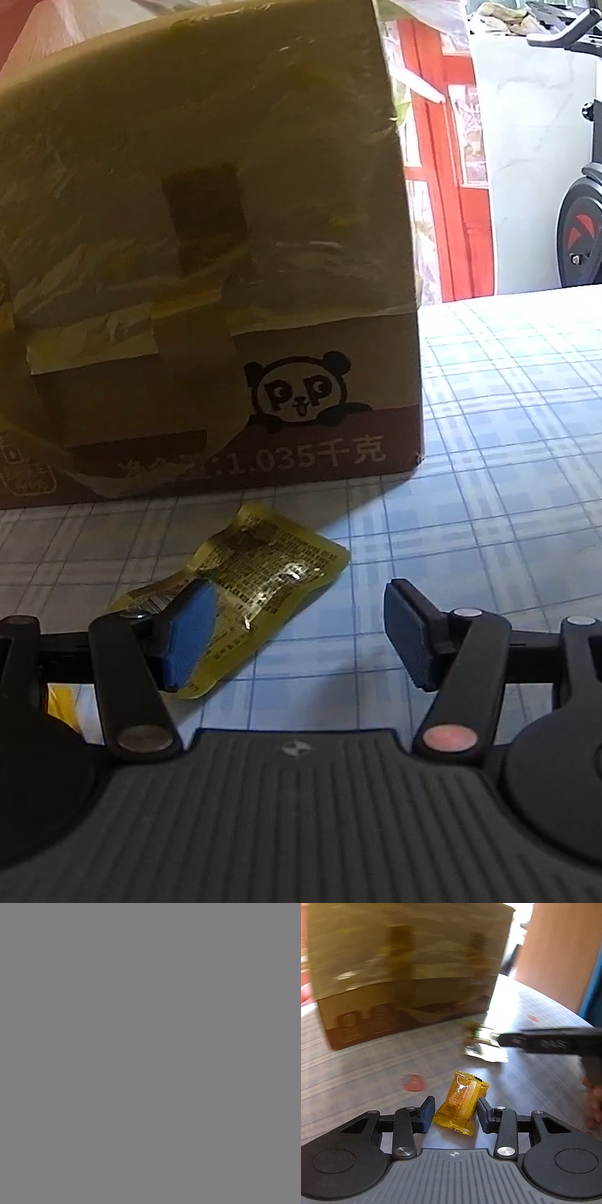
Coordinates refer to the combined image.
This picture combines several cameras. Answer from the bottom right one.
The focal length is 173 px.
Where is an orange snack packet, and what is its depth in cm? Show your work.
Pixel: (461, 1103)
Endpoints: (452, 1129), (472, 1074)
Span in the image = √((472 - 452)² + (1129 - 1074)²) = 59 px
Real span ≈ 5.4 cm
Depth = focal length × real span / span in the image = 173 × 5.4 / 59 = 15.8 cm
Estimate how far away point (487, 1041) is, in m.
0.252
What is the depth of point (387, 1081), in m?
0.185
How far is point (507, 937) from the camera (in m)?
0.224
